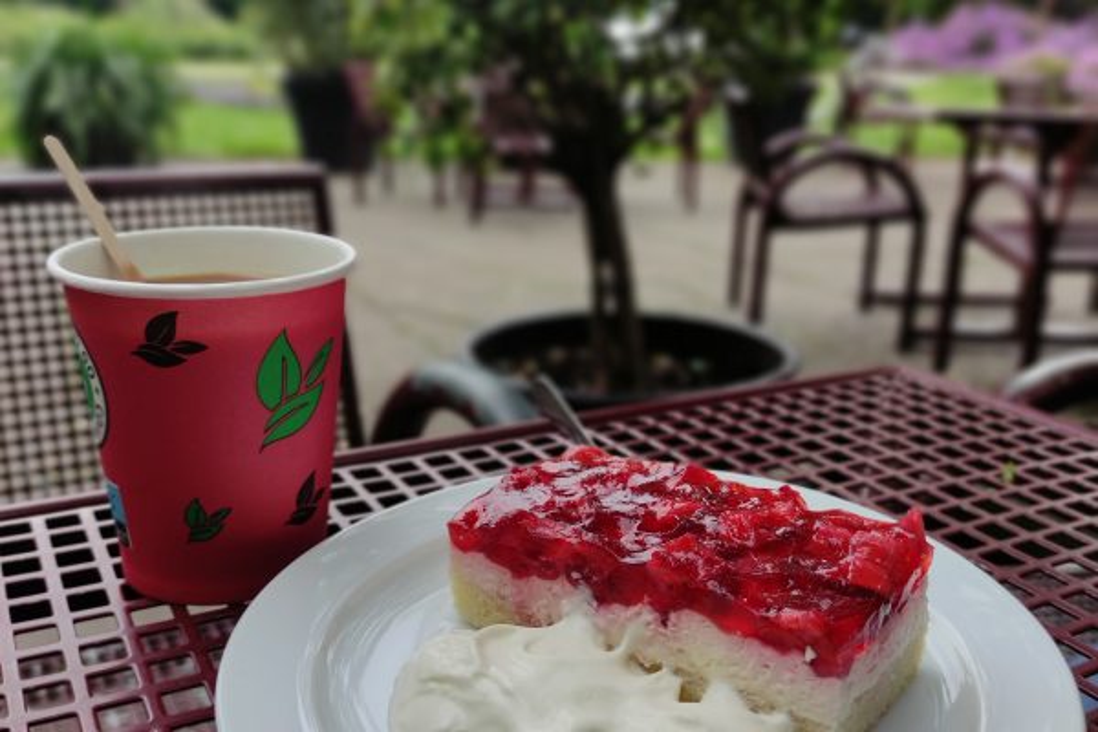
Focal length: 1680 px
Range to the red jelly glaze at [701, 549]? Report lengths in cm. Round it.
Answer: 38 cm
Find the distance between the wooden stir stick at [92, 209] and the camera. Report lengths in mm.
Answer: 406 mm
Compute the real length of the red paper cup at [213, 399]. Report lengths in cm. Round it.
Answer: 9 cm
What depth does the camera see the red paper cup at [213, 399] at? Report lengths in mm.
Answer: 394 mm
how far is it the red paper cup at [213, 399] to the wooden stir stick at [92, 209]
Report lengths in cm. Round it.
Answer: 6 cm
